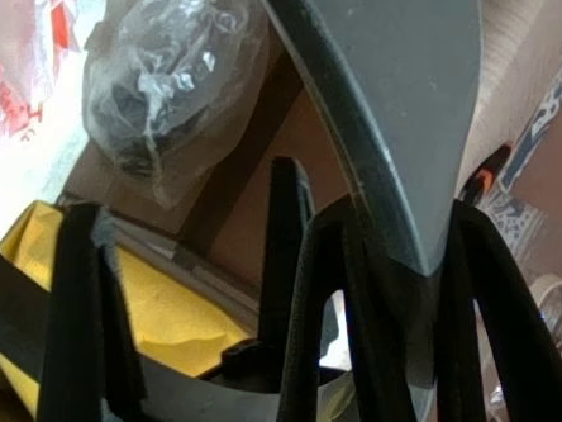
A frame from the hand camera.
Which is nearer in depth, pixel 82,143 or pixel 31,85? pixel 31,85
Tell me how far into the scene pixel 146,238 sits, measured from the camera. 108.9 centimetres
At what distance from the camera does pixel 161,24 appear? 84.0 centimetres
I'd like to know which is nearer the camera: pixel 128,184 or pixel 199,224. pixel 128,184
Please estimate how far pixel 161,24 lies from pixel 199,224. 41.5 centimetres
